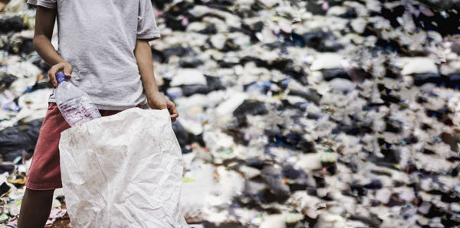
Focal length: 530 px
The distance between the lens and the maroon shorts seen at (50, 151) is 1.67 m.
